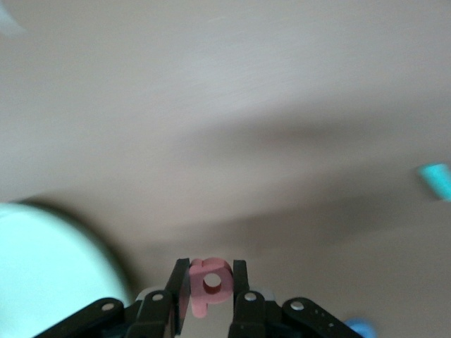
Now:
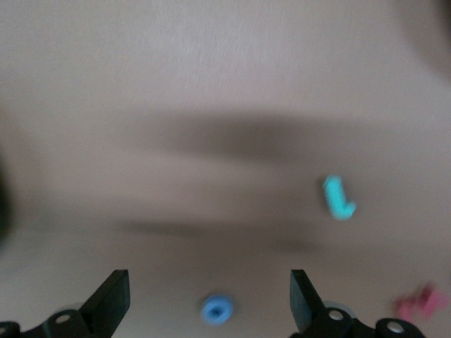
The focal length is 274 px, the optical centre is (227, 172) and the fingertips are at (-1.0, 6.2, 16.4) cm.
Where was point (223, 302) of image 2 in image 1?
[364, 327]
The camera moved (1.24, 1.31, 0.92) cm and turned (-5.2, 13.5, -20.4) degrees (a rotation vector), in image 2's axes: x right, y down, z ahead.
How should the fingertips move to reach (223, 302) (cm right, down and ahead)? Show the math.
Match in image 1: (364, 327)
Lens distortion: small
With the camera's turn undone = (364, 327) rotated by (5.2, -13.5, 20.4) degrees = (237, 311)
Shift in x = 237 - 223 = 14 px
Pixels from centre = 237 - 227 = 10 px
Depth = (focal length * move right - pixels from centre * move ahead) / shift = (274 * 1.24 - 10 * 0.92) / 14 = (339.76 - 9.2) / 14 = 330.56 / 14 = 23.6 cm
Right of the camera = (x - centre x) * depth / focal length = (223 - 227) * 23.6 / 274 = -0.3 cm
Down from the camera = (y - centre y) * depth / focal length = (302 - 172) * 23.6 / 274 = 11.2 cm
From the fingertips = (right, down, depth) - fingertips = (-0.3, 11.2, 23.6) - (-1.0, 6.2, 16.4) = (0.7, 5.0, 7.2) cm
Is that point where the fingertips would close? no
